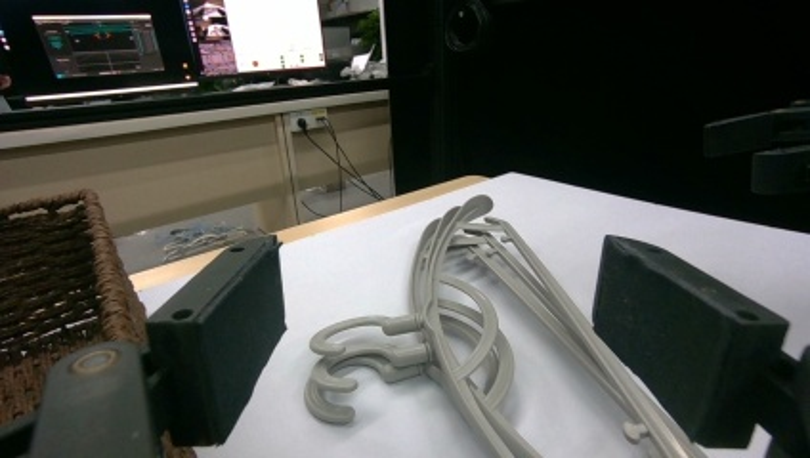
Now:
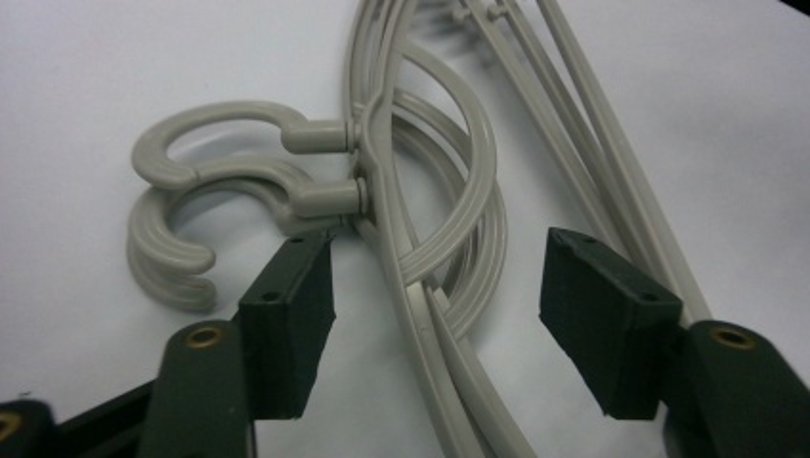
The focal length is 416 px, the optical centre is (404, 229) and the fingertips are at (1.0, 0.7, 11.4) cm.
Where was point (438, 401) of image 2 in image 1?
[489, 439]
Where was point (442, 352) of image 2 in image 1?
[485, 416]
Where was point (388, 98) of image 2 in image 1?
[436, 302]
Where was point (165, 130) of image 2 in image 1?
[323, 333]
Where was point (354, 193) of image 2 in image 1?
[424, 350]
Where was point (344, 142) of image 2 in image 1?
[415, 324]
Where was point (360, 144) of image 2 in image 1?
[423, 324]
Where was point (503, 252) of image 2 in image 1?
[512, 368]
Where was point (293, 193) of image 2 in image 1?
[391, 355]
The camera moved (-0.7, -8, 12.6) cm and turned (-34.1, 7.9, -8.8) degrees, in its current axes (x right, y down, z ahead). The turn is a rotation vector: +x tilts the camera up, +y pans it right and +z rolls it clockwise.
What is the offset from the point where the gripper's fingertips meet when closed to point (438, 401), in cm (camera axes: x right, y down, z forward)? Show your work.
Match in image 1: (489, 439)
Lens distortion: small
With the camera's turn undone = (489, 439) rotated by (34.1, -7.9, 8.8) degrees = (412, 180)
Shift in y = 180 − 401 = -221 px
Pixels from centre = 180 − 229 = -49 px
Depth = (focal length × move down − pixels from centre × move ahead) / shift = (416 × (-8) − (-49) × 12.6) / (-221) = (-3328 − (-617.4)) / (-221) = -2710.6 / (-221) = 12.3 cm
Right of the camera = (x − centre x) × depth / focal length = (438 − 404) × 12.3 / 416 = 1.0 cm
Down from the camera = (y − centre y) × depth / focal length = (401 − 229) × 12.3 / 416 = 5.1 cm
From the fingertips = (right, down, depth) − fingertips = (1.0, 5.1, 12.3) − (1.0, 0.7, 11.4) = (0.0, 4.4, 0.9) cm
If I closed now, would that point be between the fingertips? no
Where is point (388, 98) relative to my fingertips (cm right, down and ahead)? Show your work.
Match in image 1: (436, 302)
Lens distortion: small
With the camera's turn undone = (436, 302) rotated by (34.1, -7.9, 8.8) degrees = (385, 43)
Shift in y = 43 − 98 = -55 px
Pixels from centre = 43 − 229 = -186 px
Depth = (focal length × move down − pixels from centre × move ahead) / shift = (416 × (-8) − (-186) × 12.6) / (-55) = (-3328 − (-2343.6)) / (-55) = -984.4 / (-55) = 17.9 cm
Right of the camera = (x − centre x) × depth / focal length = (388 − 404) × 17.9 / 416 = -0.7 cm
Down from the camera = (y − centre y) × depth / focal length = (98 − 229) × 17.9 / 416 = -5.6 cm
From the fingertips = (right, down, depth) − fingertips = (-0.7, -5.6, 17.9) − (1.0, 0.7, 11.4) = (-1.7, -6.3, 6.5) cm
If I closed now, would that point be between the fingertips? no
